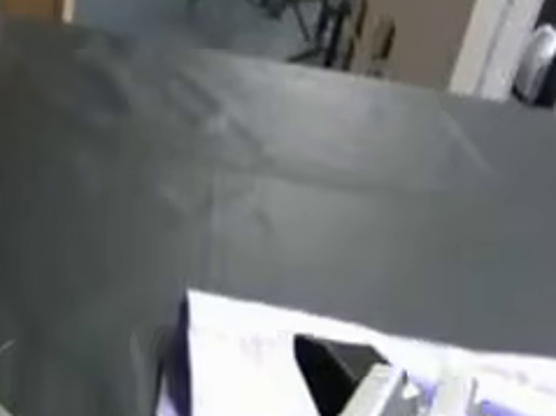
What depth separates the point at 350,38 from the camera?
81.43 inches

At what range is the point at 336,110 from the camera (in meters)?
0.607

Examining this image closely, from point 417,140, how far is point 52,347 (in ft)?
1.164

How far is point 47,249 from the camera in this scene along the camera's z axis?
37.6cm

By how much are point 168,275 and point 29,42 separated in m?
0.299

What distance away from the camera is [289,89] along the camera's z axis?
2.042 ft

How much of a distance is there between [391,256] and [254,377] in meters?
0.145

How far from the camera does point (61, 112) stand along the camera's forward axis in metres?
0.501

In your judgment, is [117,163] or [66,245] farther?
[117,163]

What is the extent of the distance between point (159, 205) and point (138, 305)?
0.300 feet

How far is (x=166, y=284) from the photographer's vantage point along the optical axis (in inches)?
14.83

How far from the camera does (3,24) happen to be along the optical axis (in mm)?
606

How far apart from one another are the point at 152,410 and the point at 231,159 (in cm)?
22.7

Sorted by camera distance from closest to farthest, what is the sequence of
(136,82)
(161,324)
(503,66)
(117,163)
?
(161,324)
(117,163)
(136,82)
(503,66)

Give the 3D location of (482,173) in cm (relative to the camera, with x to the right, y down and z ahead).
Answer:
(13.9, -2.5, 57.1)

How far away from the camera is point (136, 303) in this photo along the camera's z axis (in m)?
0.359

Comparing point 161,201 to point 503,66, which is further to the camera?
point 503,66

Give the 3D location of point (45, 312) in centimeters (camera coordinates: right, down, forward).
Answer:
(-10.5, 4.8, 33.5)

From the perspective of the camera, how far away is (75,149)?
18.37 inches

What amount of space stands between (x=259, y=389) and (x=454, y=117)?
0.381m

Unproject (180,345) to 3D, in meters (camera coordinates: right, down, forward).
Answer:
(-0.045, 0.061, 0.343)

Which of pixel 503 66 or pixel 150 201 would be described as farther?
pixel 503 66

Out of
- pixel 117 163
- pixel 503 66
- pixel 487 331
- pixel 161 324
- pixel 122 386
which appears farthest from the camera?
pixel 503 66
